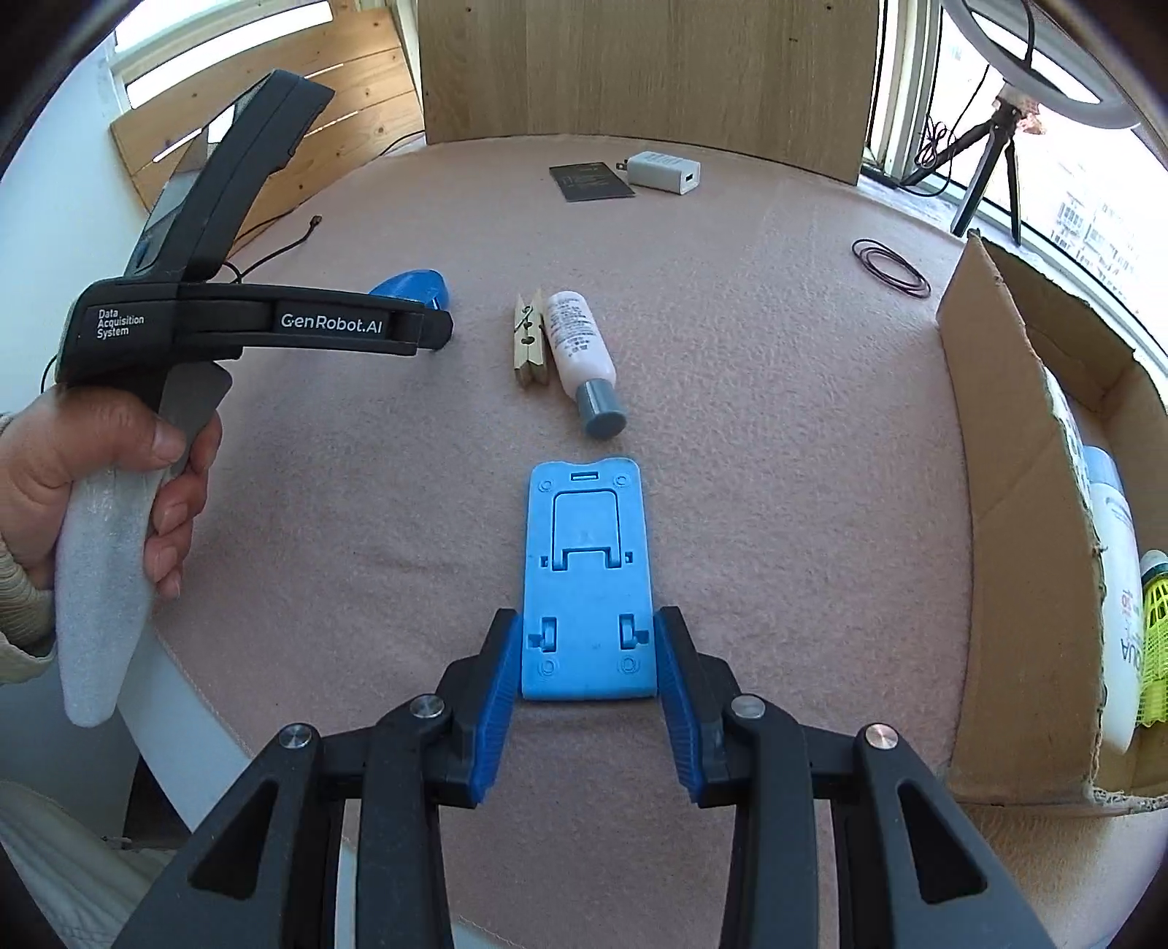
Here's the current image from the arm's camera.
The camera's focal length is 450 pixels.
What's the z-distance of the clothespin from the camera, in m?
=> 0.178 metres.
Give me the width of the flat blue phone stand, please. Answer in m.
=> 0.036 metres.
Compute the norm of the vector from the clothespin at (528, 336) to the flat blue phone stand at (586, 577). Answer in m.
=> 0.107 metres.
